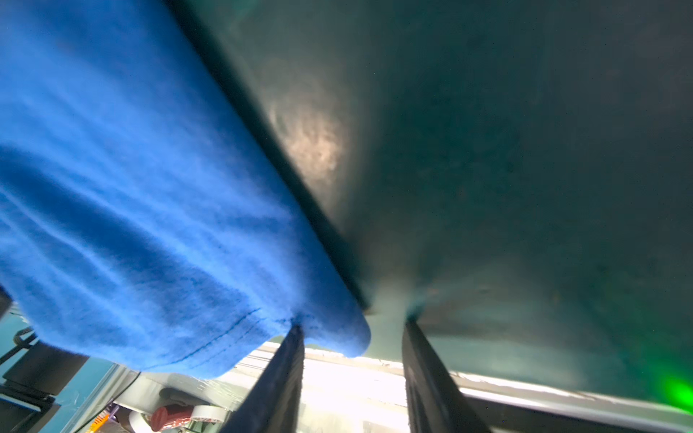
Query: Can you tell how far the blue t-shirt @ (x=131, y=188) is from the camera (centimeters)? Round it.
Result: 6
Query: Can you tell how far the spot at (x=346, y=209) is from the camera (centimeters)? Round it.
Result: 6
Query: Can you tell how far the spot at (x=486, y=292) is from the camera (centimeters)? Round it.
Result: 7
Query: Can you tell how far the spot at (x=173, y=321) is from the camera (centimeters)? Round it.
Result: 10
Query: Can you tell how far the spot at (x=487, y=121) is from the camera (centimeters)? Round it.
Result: 4
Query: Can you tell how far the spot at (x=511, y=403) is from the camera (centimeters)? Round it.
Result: 12
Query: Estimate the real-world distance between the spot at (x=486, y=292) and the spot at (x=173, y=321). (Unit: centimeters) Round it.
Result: 12
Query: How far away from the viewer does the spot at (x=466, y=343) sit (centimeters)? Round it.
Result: 9
